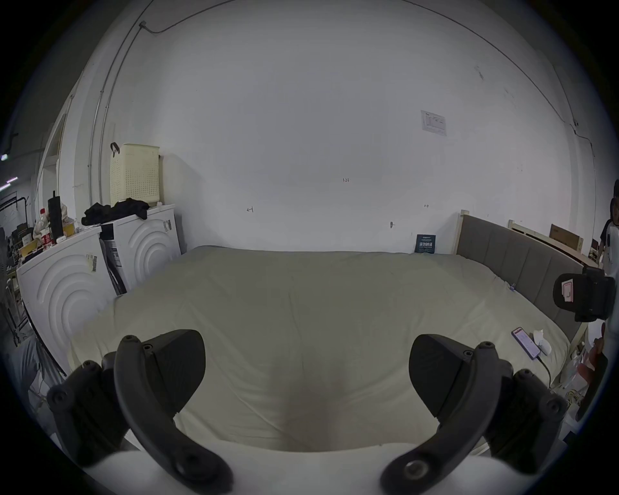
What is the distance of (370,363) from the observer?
1.281ft

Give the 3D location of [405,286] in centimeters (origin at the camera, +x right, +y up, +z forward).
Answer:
(43.3, -17.2, 74.5)

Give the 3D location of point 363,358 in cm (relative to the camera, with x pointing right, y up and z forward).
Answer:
(14.0, -28.8, 40.7)

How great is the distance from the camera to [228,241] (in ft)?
4.215

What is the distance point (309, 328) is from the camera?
1.719 ft

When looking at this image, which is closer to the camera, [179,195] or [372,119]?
[372,119]

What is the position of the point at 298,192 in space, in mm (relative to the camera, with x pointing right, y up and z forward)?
(-76, 363, 1153)

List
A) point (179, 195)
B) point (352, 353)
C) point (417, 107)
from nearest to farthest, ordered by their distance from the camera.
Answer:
point (352, 353), point (417, 107), point (179, 195)

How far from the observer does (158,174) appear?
105.9 centimetres

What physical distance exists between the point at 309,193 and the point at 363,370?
1.028 m

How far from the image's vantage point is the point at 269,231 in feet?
4.081

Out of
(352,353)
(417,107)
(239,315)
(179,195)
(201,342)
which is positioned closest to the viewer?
(201,342)

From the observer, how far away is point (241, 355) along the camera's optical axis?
0.408 metres

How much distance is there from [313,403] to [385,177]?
1231 millimetres

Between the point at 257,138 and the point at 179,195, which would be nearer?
the point at 257,138

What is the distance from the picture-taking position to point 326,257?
42.75 inches

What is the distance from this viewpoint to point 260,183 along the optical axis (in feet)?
3.759

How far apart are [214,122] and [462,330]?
1.796 m

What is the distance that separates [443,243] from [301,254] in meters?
1.107

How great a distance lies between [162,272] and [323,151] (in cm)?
120.8

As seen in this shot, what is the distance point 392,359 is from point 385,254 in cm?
84.6

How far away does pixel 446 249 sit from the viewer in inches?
47.77

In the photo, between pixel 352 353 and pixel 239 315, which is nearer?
pixel 352 353
